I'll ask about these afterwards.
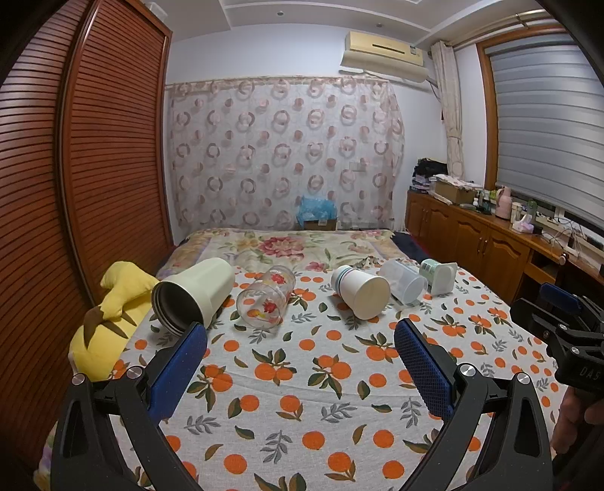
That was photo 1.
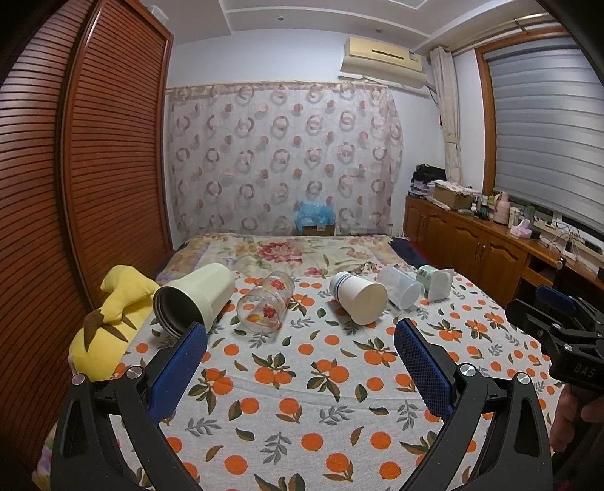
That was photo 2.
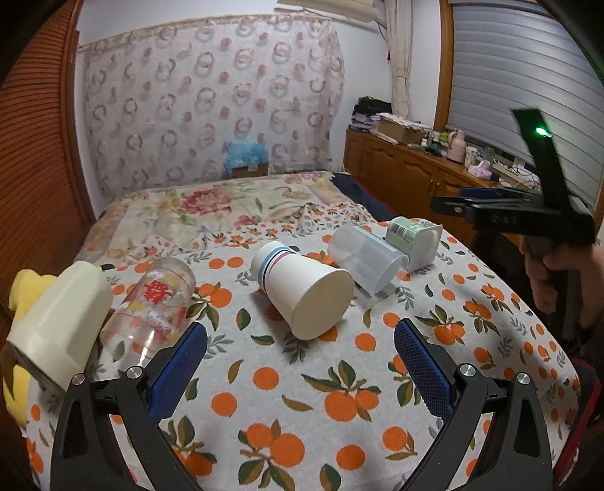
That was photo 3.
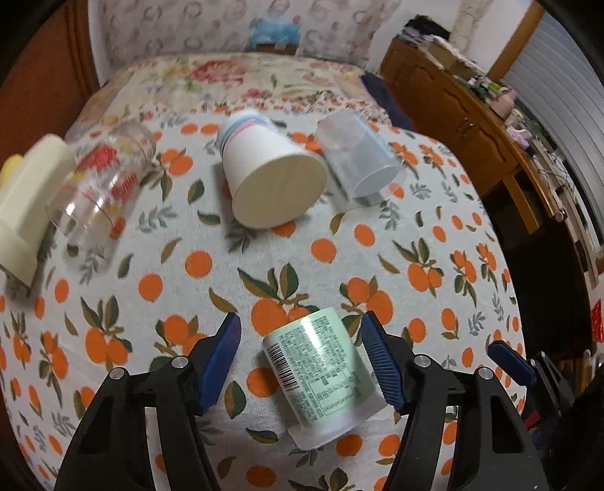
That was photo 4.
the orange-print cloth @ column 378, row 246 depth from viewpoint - 19.7 cm.
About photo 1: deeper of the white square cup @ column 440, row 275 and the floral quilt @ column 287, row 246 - The floral quilt.
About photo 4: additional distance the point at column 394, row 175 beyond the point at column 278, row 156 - 7.3 cm.
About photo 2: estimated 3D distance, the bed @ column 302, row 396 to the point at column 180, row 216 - 233.4 cm.
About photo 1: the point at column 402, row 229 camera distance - 238.7 cm.
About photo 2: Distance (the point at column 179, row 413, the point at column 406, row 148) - 259.8 cm.
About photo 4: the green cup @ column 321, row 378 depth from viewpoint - 9.9 cm.
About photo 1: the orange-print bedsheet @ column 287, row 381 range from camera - 23.6 cm.
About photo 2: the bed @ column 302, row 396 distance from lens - 22.5 cm.
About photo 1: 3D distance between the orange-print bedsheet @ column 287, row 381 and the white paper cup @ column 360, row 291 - 15.7 cm.
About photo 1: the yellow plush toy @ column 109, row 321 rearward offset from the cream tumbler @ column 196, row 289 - 12.0 cm.
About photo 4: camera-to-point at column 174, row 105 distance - 57.7 cm.
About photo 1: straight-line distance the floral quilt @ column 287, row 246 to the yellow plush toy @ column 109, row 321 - 105.7 cm.
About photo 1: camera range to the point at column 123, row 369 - 21.1 cm.
